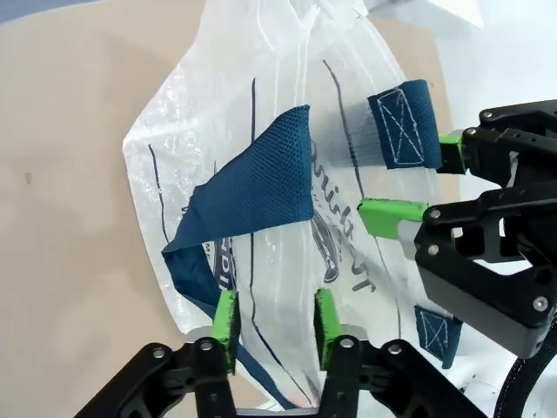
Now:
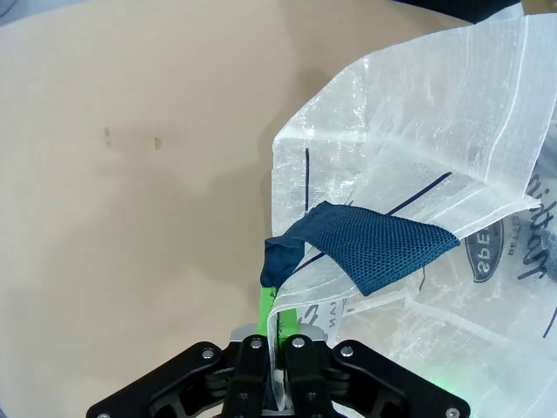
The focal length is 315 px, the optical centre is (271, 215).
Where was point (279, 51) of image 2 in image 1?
[131, 65]
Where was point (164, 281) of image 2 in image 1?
[54, 317]
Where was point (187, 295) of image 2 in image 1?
[78, 327]
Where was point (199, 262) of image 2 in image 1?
[82, 292]
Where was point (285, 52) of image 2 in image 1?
[136, 66]
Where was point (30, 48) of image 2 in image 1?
out of view
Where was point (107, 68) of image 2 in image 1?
out of view
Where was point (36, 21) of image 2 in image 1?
out of view
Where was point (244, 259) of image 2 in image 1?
[123, 281]
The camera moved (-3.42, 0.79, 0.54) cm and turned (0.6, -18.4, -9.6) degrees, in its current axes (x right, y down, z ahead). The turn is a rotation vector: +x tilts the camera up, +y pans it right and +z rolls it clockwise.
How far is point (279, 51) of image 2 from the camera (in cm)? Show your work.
Same point in image 1: (131, 65)
Lens distortion: too large to triangulate
Depth by eye ~ 33.1 cm
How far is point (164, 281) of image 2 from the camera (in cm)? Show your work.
Same point in image 1: (54, 317)
Lens distortion: too large to triangulate
Depth by eye ~ 32.0 cm
